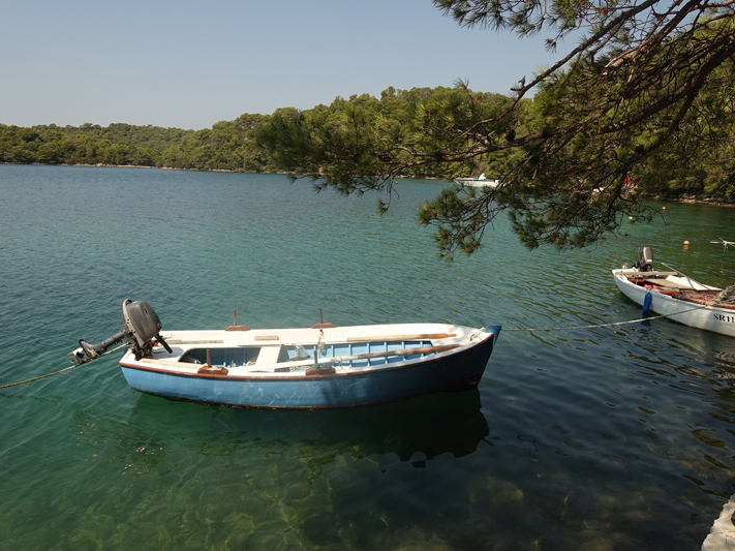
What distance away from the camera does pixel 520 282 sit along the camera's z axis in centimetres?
1793

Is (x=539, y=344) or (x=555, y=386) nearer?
(x=555, y=386)

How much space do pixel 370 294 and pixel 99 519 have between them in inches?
431

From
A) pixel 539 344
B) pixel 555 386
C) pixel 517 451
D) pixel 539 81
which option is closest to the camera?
pixel 539 81

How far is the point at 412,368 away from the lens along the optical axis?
8.56 metres

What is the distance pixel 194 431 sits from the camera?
8.28 metres

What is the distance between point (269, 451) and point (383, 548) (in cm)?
280

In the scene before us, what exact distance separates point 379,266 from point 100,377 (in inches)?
491

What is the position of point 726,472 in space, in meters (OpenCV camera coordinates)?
(5.66, 3.12, 6.99)

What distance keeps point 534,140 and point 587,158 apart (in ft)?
5.72

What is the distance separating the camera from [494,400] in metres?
9.25

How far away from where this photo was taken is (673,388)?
9721mm

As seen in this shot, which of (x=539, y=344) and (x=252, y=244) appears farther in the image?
(x=252, y=244)

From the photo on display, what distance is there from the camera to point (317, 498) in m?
6.53

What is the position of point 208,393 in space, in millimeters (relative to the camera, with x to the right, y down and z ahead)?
(-3171, 2346, 8755)

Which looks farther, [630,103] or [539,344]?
[539,344]

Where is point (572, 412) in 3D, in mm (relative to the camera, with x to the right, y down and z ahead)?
(4044, 2717, 8736)

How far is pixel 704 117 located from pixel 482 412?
6.75 m

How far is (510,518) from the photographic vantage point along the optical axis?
6.12 m

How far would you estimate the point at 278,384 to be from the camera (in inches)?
333

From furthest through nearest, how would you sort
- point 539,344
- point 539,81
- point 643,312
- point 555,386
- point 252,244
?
point 252,244, point 643,312, point 539,344, point 555,386, point 539,81

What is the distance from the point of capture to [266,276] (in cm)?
1844

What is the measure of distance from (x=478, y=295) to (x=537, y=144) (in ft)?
31.8
